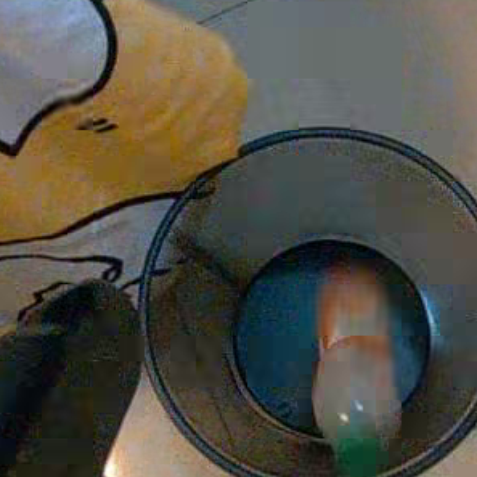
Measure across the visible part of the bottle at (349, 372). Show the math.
Real size ≈ 6.2 cm
Edges: (317, 372), (392, 372)
Apparent size = 392 − 317 = 75 px
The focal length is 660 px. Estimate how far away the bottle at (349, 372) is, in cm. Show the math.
Distance from the camera = focal length × real size ÷ apparent size = 660 × 6.2 ÷ 75 = 54.6 cm
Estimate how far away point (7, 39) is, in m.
0.285
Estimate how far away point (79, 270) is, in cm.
43.4
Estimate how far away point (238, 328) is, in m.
0.626
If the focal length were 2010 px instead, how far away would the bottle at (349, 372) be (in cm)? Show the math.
Distance from the camera = focal length × real size ÷ apparent size = 2010 × 6.2 ÷ 75 = 166.2 cm
